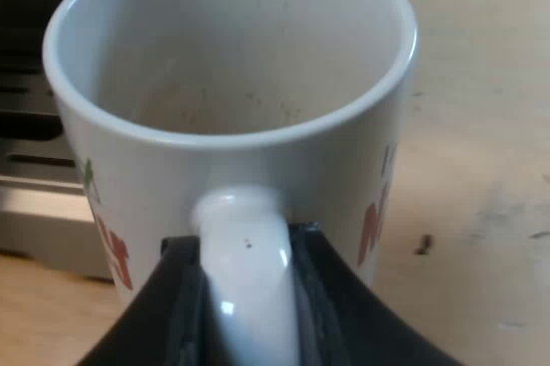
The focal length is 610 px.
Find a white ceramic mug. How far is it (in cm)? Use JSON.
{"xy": [209, 175], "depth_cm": 11.8}
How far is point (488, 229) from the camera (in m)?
0.31
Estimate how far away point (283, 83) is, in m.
0.19
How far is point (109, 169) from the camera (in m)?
0.13
